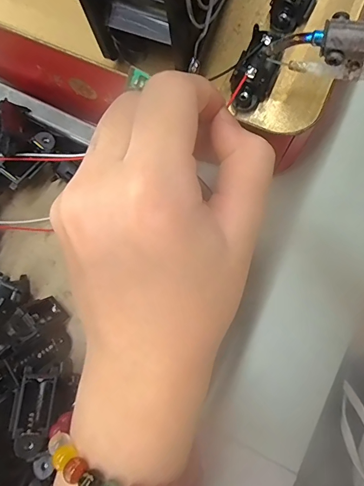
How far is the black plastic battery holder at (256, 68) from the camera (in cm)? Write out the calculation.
Endpoints: (274, 34), (237, 113)
Physical size ≈ 3.8 cm
Size in pixels = √((274 - 237)² + (113 - 34)²) = 87 px
Focal length ≈ 390 px
Distance = focal length · physical size / size in pixels = 390 · 3.8 / 87 = 17.0 cm
